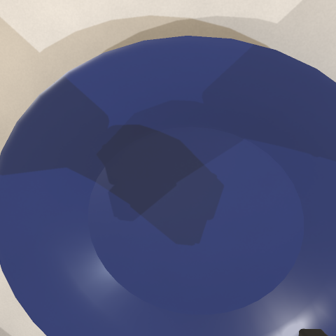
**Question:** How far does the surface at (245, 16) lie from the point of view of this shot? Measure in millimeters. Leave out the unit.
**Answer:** 147

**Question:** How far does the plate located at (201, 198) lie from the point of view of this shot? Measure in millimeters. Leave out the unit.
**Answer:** 171

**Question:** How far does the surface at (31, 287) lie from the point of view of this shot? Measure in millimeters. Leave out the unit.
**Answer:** 181

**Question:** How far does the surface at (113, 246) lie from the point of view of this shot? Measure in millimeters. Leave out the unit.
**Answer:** 185

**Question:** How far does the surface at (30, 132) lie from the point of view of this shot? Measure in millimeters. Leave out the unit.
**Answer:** 152

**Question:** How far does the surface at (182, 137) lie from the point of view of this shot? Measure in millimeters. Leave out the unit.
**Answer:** 162

